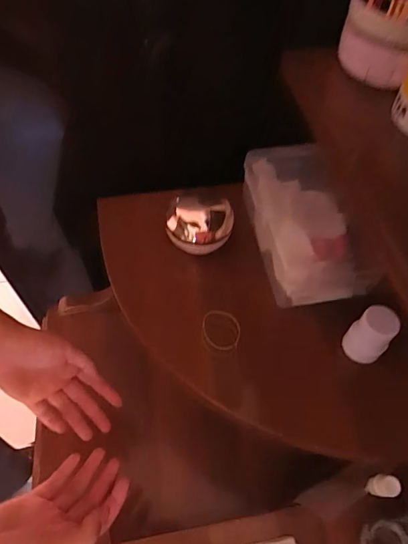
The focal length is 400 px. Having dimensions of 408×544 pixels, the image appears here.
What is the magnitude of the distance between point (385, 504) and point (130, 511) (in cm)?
34.4

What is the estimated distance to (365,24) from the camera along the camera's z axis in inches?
10.71

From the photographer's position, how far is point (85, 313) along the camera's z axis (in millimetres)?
666

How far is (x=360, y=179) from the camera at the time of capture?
372mm

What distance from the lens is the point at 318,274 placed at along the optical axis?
0.398 metres

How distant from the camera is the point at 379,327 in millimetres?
358

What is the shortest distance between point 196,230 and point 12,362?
9.33 inches

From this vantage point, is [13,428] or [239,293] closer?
[239,293]

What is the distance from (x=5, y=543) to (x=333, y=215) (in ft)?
1.353

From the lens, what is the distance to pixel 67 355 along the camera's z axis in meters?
0.445

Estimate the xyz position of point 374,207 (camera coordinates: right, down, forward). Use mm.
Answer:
(161, -61, 382)

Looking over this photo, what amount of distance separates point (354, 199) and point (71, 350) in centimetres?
33.5

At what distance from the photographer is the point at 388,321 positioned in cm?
36.1

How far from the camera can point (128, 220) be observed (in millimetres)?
483

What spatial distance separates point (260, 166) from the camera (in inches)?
18.42

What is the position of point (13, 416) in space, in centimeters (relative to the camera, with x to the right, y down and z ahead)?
(-60.1, 45.4, 127.3)

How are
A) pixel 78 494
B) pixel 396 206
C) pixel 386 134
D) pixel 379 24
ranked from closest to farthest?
pixel 379 24 < pixel 386 134 < pixel 396 206 < pixel 78 494

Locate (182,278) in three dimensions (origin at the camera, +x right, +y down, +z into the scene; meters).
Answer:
(-0.026, 0.008, 0.501)

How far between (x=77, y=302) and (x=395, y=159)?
513 mm

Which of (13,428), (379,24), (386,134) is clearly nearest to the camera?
(379,24)

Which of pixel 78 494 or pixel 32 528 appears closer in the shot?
pixel 32 528

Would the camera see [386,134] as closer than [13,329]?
Yes

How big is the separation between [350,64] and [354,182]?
4.49 inches
